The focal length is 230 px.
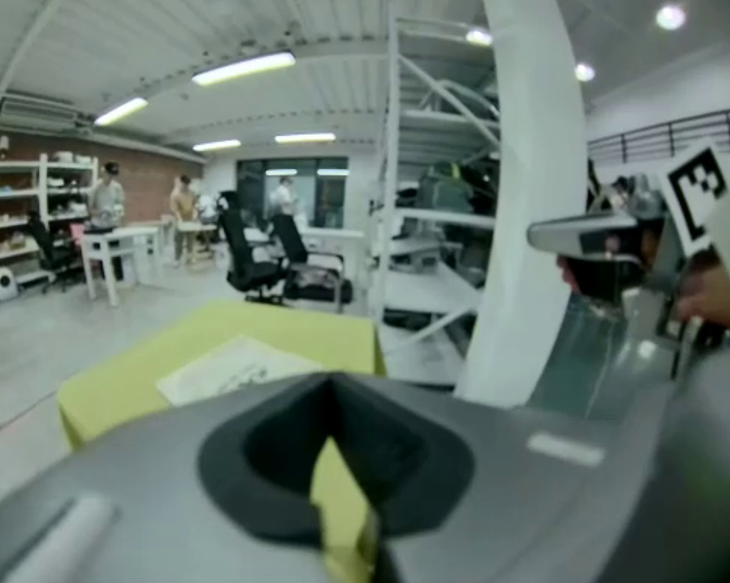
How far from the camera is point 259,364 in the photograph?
1.496 feet

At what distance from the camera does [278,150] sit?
4.228m

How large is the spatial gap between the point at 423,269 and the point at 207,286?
2.676 m

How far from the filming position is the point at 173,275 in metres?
2.720

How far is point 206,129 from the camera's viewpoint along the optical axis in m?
3.350

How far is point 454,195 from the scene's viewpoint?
0.945 metres

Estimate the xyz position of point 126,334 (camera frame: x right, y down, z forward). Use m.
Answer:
(-1.939, 0.436, 1.283)

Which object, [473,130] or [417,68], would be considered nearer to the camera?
[417,68]

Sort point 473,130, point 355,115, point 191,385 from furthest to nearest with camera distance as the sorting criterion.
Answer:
point 355,115
point 473,130
point 191,385

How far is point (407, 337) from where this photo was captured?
5.178ft

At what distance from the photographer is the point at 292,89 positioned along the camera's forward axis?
2.501 metres

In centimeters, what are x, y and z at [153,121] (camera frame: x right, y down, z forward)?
(-405.0, -327.4, 251.8)

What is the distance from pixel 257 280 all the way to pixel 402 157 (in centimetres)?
145.8

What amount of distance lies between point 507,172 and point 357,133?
179.35 inches

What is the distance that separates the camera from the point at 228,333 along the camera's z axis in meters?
0.559

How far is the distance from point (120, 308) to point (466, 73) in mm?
3496

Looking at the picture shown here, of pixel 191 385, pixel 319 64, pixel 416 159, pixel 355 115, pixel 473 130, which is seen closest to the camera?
pixel 191 385

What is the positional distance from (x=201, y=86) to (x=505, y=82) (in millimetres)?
3800

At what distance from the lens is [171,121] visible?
276.9cm

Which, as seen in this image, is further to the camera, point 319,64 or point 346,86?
point 346,86

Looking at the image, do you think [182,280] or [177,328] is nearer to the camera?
[177,328]

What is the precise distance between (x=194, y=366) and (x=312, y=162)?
5101 mm

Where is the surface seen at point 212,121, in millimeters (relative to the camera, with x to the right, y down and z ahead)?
(-3028, -3451, 3204)
